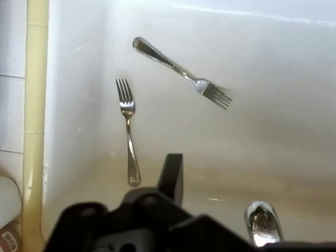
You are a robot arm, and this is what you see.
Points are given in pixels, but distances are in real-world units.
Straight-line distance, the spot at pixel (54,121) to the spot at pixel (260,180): 38.7 centimetres.
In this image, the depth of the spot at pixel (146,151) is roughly 68.2 centimetres.
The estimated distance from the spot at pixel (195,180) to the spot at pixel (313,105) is 26.9 centimetres.
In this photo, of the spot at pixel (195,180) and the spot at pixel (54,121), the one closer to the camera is the spot at pixel (54,121).
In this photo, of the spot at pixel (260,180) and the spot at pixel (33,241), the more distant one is the spot at pixel (260,180).
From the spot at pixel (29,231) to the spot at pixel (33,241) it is 1.8 centimetres.
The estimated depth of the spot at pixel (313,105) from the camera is 61.5 centimetres.
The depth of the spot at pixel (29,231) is 54.8 centimetres.
